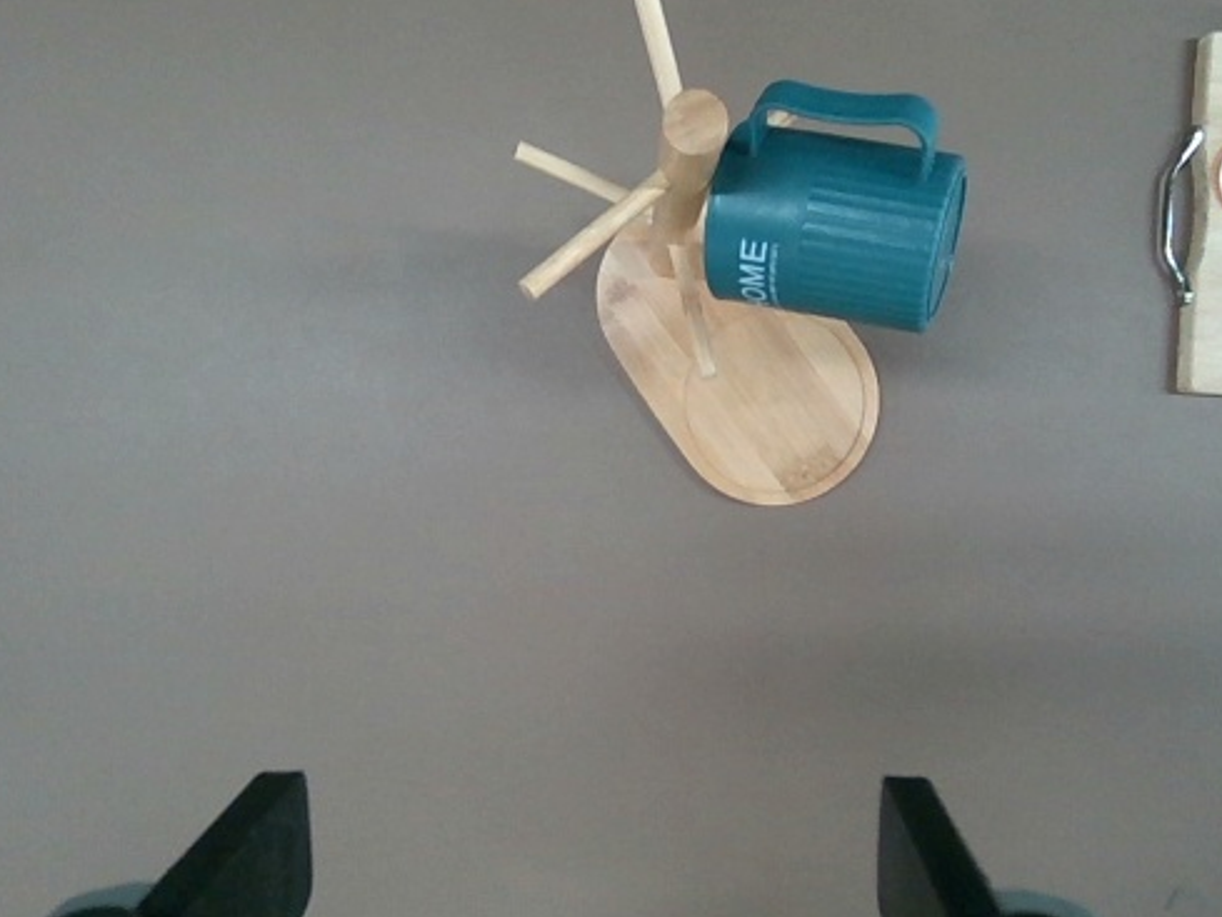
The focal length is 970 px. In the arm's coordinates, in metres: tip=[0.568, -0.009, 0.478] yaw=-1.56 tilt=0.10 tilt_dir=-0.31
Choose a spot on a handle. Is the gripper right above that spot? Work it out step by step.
Handle: pixel (793, 96)
Where the gripper would land: (620, 565)
Error right in the picture ~ 0.075 m
Error up in the picture ~ 0.209 m
Picture right, in the arm's axes = (cos(yaw), sin(yaw)) = (cos(-1.56), sin(-1.56)) = (0.011, -1.000)
Picture up, in the arm's axes = (-sin(yaw), cos(yaw)) = (1.000, 0.011)
Move = error right * picture right + error up * picture up = 0.075 * (0.011, -1.000) + 0.209 * (1.000, 0.011) = (0.210, -0.073) m
New position = tip + move = (0.568, -0.009) + (0.210, -0.073) = (0.778, -0.082) m
Length of the move = sqrt(0.210**2 + (-0.073)**2) = 0.222 m
Lined up (within 0.02 m)? 0.222 >= 0.02, so no
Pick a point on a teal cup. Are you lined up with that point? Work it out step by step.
Teal cup: pixel (828, 221)
Where the gripper would land: (620, 565)
Error right in the picture ~ 0.090 m
Error up in the picture ~ 0.161 m
Picture right, in the arm's axes = (cos(yaw), sin(yaw)) = (cos(-1.56), sin(-1.56)) = (0.011, -1.000)
Picture up, in the arm's axes = (-sin(yaw), cos(yaw)) = (1.000, 0.011)
Move = error right * picture right + error up * picture up = 0.090 * (0.011, -1.000) + 0.161 * (1.000, 0.011) = (0.162, -0.088) m
New position = tip + move = (0.568, -0.009) + (0.162, -0.088) = (0.730, -0.097) m
Length of the move = sqrt(0.162**2 + (-0.088)**2) = 0.184 m
Lined up (within 0.02 m)? 0.184 >= 0.02, so no
